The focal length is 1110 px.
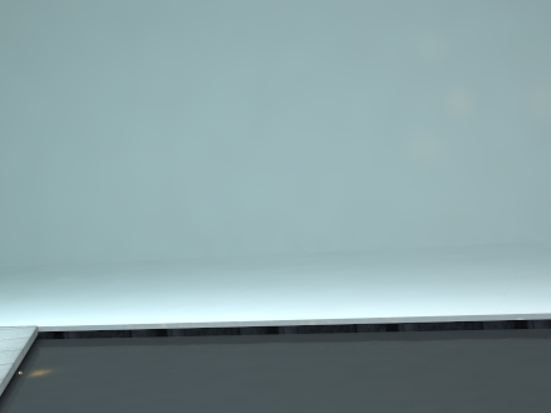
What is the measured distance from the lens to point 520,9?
6543 mm

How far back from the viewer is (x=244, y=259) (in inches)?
274

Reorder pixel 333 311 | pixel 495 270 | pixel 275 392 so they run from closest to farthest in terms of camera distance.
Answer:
1. pixel 275 392
2. pixel 333 311
3. pixel 495 270

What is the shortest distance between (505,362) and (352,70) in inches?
128

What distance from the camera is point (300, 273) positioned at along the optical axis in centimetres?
612

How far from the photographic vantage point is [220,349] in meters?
4.49

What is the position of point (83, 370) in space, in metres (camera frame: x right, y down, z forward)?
(-0.73, 0.62, 4.28)

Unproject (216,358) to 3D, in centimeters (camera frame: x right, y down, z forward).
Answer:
(-23, 57, 433)

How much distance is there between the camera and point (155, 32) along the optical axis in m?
7.20

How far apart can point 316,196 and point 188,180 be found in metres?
0.85

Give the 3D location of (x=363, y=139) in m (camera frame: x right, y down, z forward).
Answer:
(0.54, -0.41, 6.88)

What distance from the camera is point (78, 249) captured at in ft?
24.6

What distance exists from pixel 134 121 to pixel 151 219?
0.65 meters

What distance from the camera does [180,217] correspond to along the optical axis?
727cm

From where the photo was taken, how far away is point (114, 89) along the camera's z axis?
7.31 m

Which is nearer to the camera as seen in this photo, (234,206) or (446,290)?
(446,290)

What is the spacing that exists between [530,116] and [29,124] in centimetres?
330

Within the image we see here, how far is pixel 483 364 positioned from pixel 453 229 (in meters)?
2.94

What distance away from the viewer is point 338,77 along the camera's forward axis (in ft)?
22.6

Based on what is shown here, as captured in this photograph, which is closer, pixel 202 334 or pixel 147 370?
pixel 147 370

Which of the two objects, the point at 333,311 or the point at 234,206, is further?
the point at 234,206

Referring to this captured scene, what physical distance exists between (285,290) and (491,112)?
1.92 m

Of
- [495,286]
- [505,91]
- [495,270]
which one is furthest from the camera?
[505,91]
